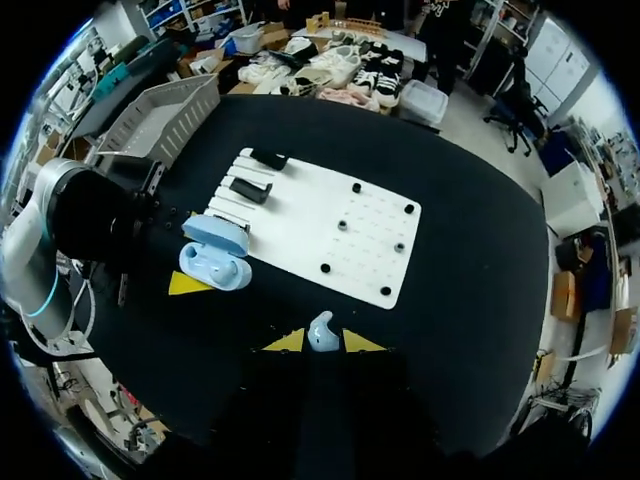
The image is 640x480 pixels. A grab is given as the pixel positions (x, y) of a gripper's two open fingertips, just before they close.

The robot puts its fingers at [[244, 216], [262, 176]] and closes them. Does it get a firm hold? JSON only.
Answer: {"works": true}

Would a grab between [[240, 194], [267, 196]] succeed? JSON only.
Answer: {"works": false, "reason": "too_narrow"}

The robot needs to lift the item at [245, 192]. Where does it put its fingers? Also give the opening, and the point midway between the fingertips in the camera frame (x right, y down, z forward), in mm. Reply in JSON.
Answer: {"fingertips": [[246, 208], [260, 183]], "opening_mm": 42, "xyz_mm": [-99, -77, 276]}

